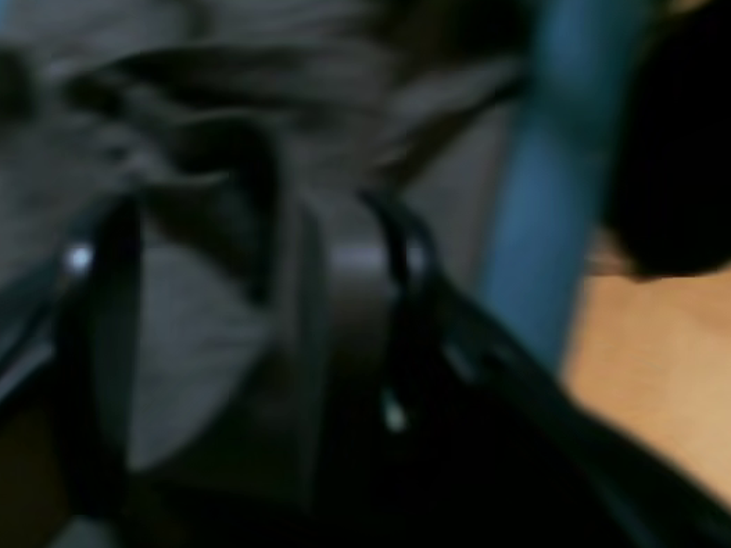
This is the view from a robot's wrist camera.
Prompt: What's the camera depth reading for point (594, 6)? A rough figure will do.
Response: Approx. 0.26 metres

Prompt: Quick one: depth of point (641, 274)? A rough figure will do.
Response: Approx. 1.09 metres

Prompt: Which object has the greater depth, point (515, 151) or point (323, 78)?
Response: Point (515, 151)

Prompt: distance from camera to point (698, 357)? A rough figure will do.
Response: Approx. 1.09 metres

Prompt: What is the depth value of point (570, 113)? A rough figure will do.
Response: Approx. 0.25 metres

